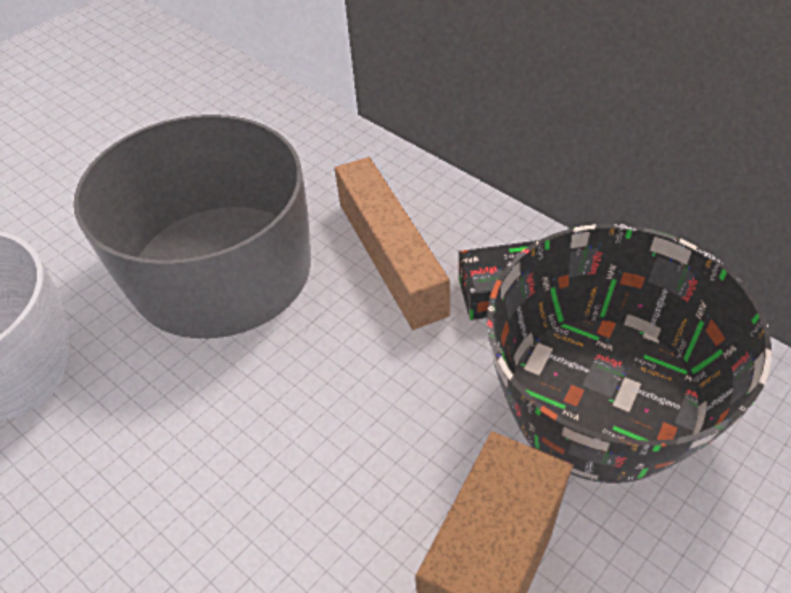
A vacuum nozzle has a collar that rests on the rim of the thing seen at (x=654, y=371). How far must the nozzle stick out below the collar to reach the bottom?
approximately 6 centimeters
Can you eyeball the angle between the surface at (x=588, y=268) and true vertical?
approximately 13 degrees
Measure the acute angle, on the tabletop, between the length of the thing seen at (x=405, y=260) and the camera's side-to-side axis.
approximately 67 degrees
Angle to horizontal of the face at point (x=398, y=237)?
approximately 0 degrees
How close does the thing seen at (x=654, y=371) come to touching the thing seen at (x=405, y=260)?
approximately 4 centimeters
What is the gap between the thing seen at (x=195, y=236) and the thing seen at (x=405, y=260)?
approximately 3 centimeters
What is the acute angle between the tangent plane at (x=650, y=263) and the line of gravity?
approximately 11 degrees
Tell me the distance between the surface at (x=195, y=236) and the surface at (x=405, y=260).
approximately 15 centimeters
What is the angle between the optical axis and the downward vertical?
approximately 41 degrees
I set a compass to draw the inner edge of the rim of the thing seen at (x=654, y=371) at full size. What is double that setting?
approximately 13 centimeters
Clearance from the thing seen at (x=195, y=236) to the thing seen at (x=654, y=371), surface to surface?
approximately 12 centimeters
